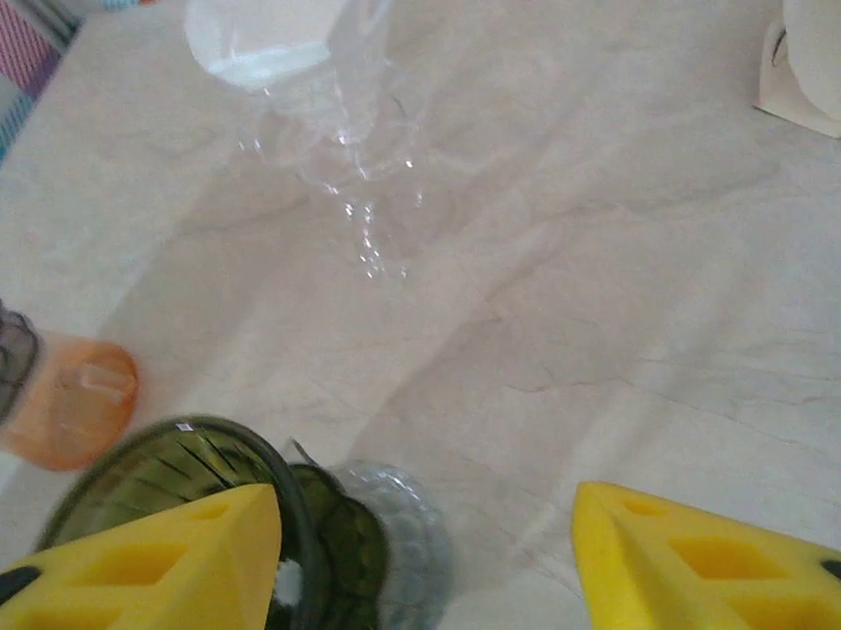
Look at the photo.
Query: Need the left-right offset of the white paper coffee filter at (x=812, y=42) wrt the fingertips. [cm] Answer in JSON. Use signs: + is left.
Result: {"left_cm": -23.4}
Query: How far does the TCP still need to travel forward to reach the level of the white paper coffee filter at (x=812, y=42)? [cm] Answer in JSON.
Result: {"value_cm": 27.9}
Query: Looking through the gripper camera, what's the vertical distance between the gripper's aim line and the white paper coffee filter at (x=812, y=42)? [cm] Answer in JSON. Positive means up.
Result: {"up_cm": 8.4}
